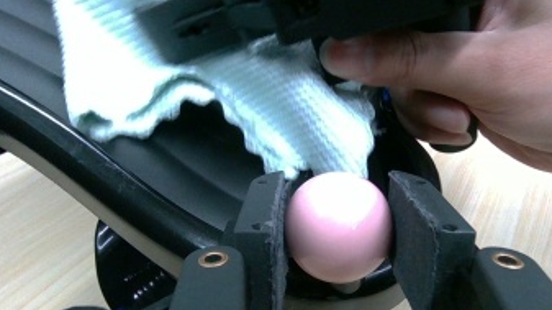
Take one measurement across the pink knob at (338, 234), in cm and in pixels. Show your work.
Actual span ~ 2.8 cm
Endpoints: (338, 173), (338, 287)
Span in pixels = 287 - 173 = 114 px
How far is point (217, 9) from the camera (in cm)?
12.6
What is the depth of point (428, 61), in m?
0.119
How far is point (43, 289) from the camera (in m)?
0.249
